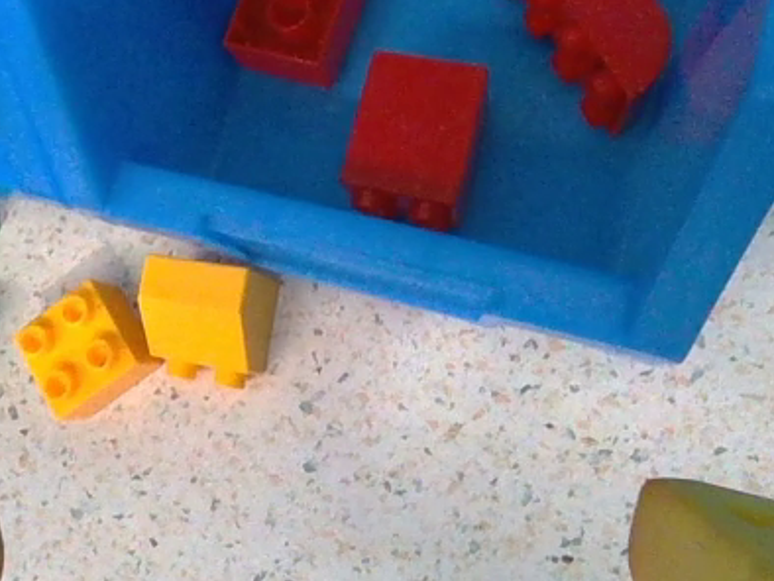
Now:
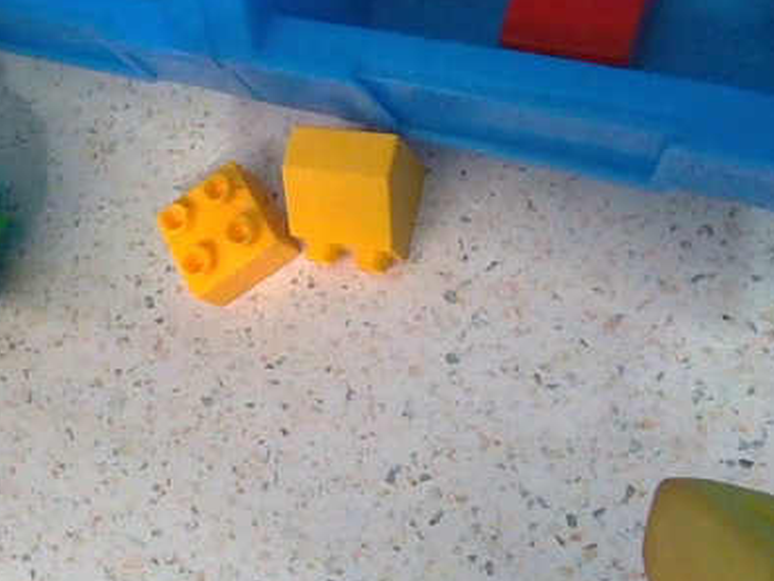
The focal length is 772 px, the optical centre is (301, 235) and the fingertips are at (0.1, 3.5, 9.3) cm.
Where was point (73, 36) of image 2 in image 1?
out of view
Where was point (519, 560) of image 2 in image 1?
out of view
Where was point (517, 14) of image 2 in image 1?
[356, 157]
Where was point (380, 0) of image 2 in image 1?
[230, 118]
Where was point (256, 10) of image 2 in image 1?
[103, 163]
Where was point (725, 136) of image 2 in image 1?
[535, 305]
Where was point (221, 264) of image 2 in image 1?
[82, 386]
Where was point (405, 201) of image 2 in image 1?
[259, 326]
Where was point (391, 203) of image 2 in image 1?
[244, 332]
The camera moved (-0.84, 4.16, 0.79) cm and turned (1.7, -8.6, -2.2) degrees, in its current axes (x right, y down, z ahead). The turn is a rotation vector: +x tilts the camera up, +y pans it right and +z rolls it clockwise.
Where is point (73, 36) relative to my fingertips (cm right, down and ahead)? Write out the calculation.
In image 1: out of view, so can't triangulate
Estimated depth ≈ 23.6 cm
Right of the camera = (x - centre x) × depth / focal length = (73 - 301) × 23.6 / 772 = -7.0 cm
Down from the camera = (y - centre y) × depth / focal length = (36 - 235) × 23.6 / 772 = -6.1 cm
Offset = (right, down, depth) - fingertips = (-7.0, -6.1, 23.6) - (0.1, 3.5, 9.3) = (-7.1, -9.6, 14.3) cm
Between the fingers? no
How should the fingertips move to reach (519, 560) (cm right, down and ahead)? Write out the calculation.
In image 1: out of view, so can't triangulate
Estimated depth ≈ 19.7 cm
Right of the camera = (x - centre x) × depth / focal length = (519 - 301) × 19.7 / 772 = 5.6 cm
Down from the camera = (y - centre y) × depth / focal length = (560 - 235) × 19.7 / 772 = 8.3 cm
Offset = (right, down, depth) - fingertips = (5.6, 8.3, 19.7) - (0.1, 3.5, 9.3) = (5.5, 4.8, 10.4) cm
Between the fingers? no
